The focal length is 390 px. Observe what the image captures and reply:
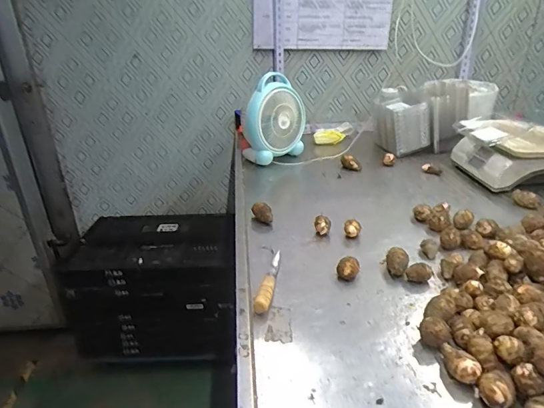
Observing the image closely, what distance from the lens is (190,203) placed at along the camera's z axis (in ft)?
5.355

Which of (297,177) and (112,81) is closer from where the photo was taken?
(297,177)

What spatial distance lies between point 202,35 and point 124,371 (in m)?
1.265

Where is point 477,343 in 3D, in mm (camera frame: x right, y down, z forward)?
(271, 185, 516)

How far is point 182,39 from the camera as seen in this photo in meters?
1.391

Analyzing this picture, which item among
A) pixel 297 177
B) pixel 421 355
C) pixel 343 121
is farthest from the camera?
pixel 343 121

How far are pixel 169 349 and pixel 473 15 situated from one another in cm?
161.6

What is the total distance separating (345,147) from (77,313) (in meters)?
1.113

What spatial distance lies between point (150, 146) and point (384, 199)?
3.122 feet

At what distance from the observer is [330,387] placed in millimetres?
502

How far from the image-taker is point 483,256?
2.327 feet

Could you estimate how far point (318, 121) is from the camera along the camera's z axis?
1525mm

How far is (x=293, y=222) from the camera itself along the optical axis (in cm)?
91.7

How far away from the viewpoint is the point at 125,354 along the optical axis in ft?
4.717

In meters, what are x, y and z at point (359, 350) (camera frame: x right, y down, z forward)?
(0.126, 0.210, 0.558)

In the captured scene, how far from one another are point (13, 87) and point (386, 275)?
4.651 feet

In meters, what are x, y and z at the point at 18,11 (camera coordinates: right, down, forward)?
(-0.852, -0.648, 1.310)

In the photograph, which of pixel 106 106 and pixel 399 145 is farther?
pixel 106 106

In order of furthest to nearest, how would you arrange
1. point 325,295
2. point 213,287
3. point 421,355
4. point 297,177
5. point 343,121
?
1. point 343,121
2. point 213,287
3. point 297,177
4. point 325,295
5. point 421,355

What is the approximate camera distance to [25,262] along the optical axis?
60.68 inches

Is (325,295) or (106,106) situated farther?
(106,106)

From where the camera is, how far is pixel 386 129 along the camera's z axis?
1.252m

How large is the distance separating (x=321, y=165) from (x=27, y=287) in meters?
1.292
